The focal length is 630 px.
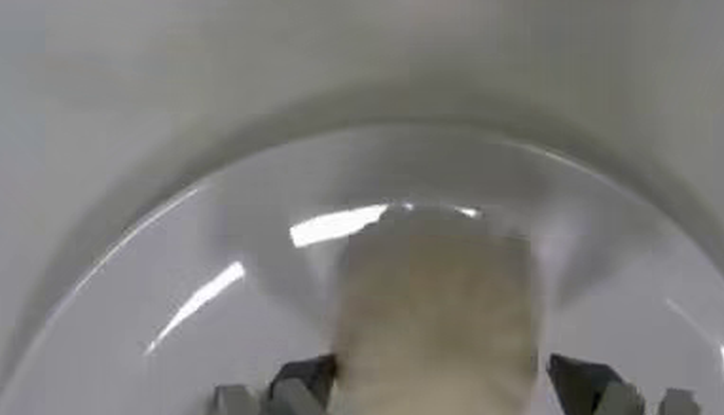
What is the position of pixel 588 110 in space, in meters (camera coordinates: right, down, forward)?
(0.097, -0.041, 0.263)

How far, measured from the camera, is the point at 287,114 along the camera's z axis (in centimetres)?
25.7

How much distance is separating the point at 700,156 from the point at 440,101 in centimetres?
11.7

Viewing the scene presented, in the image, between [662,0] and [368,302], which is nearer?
[368,302]

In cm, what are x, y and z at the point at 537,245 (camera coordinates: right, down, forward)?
(7.0, 1.5, 24.6)

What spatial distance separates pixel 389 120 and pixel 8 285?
0.160 metres

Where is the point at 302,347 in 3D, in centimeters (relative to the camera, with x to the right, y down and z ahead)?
(-2.3, 5.5, 24.6)

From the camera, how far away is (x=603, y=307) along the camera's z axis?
0.820 ft

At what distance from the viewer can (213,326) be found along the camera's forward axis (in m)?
0.240

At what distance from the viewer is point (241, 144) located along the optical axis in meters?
0.256

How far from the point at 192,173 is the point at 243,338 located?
0.068m

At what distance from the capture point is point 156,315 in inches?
9.22

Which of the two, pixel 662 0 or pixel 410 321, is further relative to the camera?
pixel 662 0

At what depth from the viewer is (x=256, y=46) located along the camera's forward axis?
258mm

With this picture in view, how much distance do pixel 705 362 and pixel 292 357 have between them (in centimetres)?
17.0

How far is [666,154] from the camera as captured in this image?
26.3 centimetres

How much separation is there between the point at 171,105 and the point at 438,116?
107mm

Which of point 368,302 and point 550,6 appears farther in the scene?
point 550,6

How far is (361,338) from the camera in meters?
0.243

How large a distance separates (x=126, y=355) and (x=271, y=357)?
2.05 inches

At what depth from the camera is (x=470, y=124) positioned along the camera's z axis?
0.855 ft
